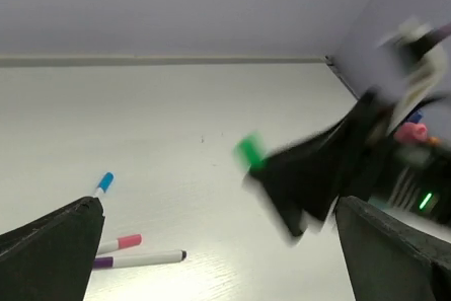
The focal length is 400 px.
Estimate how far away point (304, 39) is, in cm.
93.6
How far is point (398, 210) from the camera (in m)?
0.293
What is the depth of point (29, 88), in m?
0.583
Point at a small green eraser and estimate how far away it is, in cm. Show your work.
Pixel: (247, 149)
Endpoints: (244, 138), (256, 168)
Size in the image = sqrt((256 - 244)**2 + (168 - 138)**2) = 32 px
Physical size ~ 2.9 cm
Depth = focal length * physical size / size in the image = 400 * 2.9 / 32 = 36.2 cm
